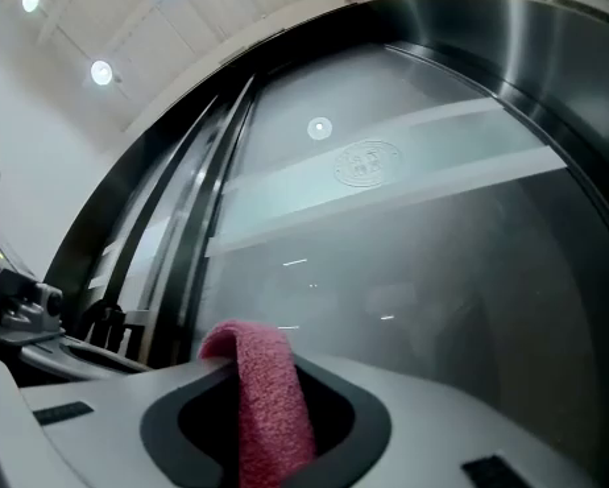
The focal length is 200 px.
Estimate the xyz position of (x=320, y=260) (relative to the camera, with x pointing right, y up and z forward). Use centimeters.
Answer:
(2.3, -2.3, 27.5)

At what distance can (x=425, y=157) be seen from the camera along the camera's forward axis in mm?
291

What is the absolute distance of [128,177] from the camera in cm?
100.0

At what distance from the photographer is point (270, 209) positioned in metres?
0.37

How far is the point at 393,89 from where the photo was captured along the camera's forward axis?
0.43m

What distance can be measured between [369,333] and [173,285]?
272 mm

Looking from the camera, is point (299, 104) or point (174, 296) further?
point (299, 104)

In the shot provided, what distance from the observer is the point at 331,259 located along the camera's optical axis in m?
0.27

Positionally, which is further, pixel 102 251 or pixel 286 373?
pixel 102 251

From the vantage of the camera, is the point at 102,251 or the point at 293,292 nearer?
the point at 293,292

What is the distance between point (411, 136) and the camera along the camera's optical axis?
1.061 feet

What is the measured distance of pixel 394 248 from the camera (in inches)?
9.52

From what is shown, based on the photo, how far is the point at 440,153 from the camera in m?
0.28

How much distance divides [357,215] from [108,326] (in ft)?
1.54

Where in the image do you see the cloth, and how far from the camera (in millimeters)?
(264, 418), 55 millimeters

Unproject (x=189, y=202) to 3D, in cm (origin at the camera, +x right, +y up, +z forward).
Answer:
(-21.7, 8.1, 33.3)

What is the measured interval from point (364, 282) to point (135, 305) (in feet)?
1.71

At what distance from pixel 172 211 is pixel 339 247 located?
52.4 cm
